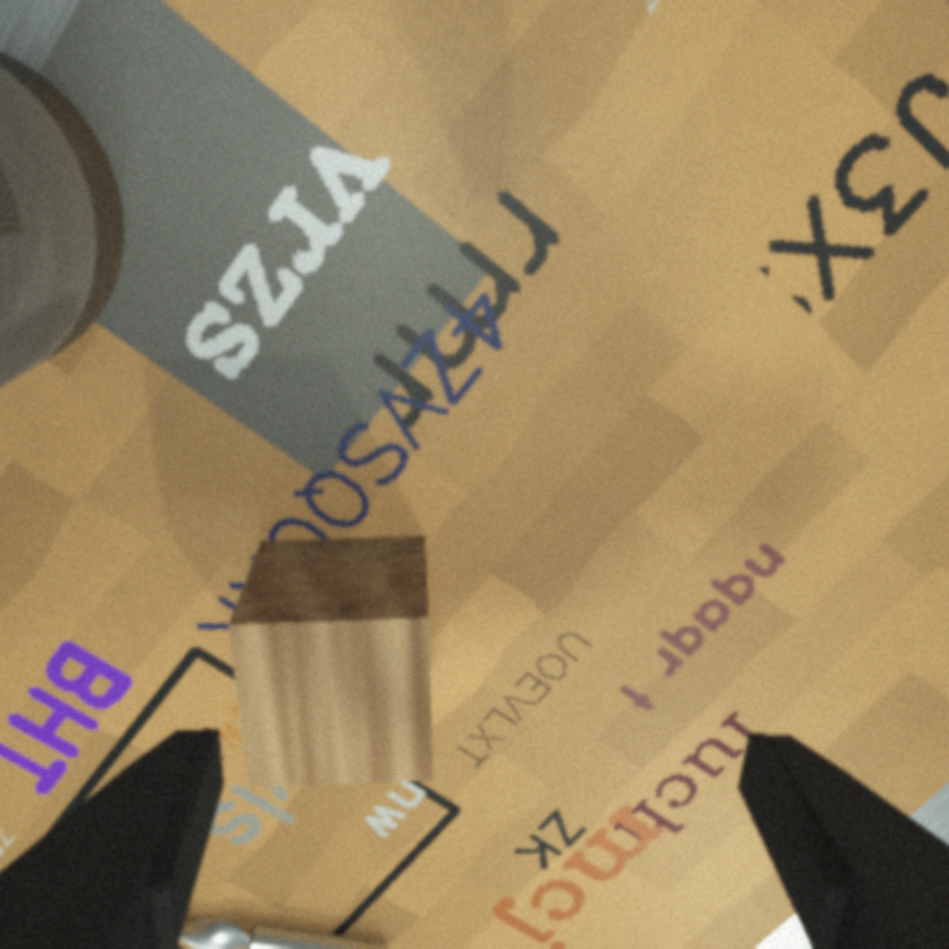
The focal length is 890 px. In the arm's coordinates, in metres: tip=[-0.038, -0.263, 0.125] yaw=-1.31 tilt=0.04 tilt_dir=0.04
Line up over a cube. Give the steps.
Cube: at (335, 663)
Where the gripper would land: (460, 552)
Gap right in the picture ≈ -0.023 m
Gap up in the picture ≈ -0.005 m
Picture right, in the arm's axes = (cos(yaw), sin(yaw)) = (cos(-1.31), sin(-1.31)) = (0.258, -0.966)
Picture up, in the arm's axes = (-sin(yaw), cos(yaw)) = (0.966, 0.258)
Move = gap right * picture right + gap up * picture up = -0.023 * (0.258, -0.966) + (-0.005) * (0.966, 0.258) = (-0.011, 0.021) m
Goal = tip + move = (-0.038, -0.263) + (-0.011, 0.021) = (-0.049, -0.242) m
Distance to move = sqrt((-0.011)^2 + 0.021^2) = 0.024 m
Already lined up (within 0.02 m)? 0.024 >= 0.02, so no
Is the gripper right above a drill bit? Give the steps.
Drill bit: at (263, 936)
Where the gripper would land: (460, 552)
Gap right in the picture ≈ -0.043 m
Gap up in the picture ≈ -0.097 m
Picture right, in the arm's axes = (cos(yaw), sin(yaw)) = (cos(-1.31), sin(-1.31)) = (0.258, -0.966)
Picture up, in the arm's axes = (-sin(yaw), cos(yaw)) = (0.966, 0.258)
Move = gap right * picture right + gap up * picture up = -0.043 * (0.258, -0.966) + (-0.097) * (0.966, 0.258) = (-0.105, 0.017) m
Goal = tip + move = (-0.038, -0.263) + (-0.105, 0.017) = (-0.143, -0.246) m
Distance to move = sqrt((-0.105)^2 + 0.017^2) = 0.106 m
Lined up (within 0.02 m)? 0.106 >= 0.02, so no
